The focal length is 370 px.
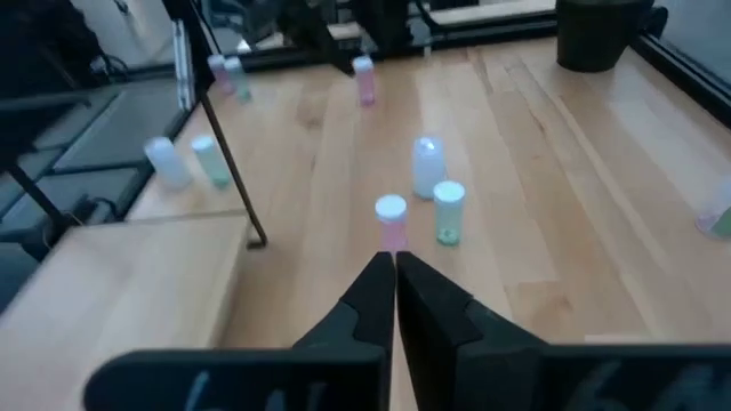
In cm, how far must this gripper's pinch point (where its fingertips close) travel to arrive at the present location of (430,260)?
24.8

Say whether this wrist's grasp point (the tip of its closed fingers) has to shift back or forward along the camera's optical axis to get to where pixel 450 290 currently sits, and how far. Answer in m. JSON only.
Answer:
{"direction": "back", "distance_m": 0.029}

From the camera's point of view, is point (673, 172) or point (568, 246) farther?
point (673, 172)

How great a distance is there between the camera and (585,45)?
52.0cm

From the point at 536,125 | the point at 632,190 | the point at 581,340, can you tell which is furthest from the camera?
the point at 536,125

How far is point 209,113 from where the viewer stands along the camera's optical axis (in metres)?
0.29

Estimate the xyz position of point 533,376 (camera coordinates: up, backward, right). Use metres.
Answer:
(-0.019, -0.041, 0.019)

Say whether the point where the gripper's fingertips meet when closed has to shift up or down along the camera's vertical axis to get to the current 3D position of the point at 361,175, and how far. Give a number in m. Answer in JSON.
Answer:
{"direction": "up", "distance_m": 0.056}

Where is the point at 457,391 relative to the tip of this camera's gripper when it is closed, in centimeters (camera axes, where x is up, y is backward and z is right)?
(-1.3, 4.6, 0.5)

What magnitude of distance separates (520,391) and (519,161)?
0.43 metres

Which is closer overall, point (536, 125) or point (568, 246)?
point (568, 246)

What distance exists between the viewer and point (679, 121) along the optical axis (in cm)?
44.1

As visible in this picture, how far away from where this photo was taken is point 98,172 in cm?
53.0

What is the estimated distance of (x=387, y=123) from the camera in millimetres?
522

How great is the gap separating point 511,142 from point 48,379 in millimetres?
496

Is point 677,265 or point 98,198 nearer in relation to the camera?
point 677,265

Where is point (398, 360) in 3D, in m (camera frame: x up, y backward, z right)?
(-0.120, -0.289, 0.026)

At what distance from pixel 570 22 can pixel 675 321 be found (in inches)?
16.78

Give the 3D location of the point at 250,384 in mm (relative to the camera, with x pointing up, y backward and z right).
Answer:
(-17, -35, -11)

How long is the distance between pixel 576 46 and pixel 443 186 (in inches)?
14.84

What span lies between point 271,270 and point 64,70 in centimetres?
66.4

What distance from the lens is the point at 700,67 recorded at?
1.597 feet

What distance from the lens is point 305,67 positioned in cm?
69.1

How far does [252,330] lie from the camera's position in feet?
1.06

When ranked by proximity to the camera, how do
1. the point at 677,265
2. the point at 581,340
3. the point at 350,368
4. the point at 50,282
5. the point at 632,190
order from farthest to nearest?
the point at 632,190 → the point at 50,282 → the point at 677,265 → the point at 581,340 → the point at 350,368

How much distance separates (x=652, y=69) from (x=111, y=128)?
85.9cm

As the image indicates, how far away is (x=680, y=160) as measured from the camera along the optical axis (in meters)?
0.40
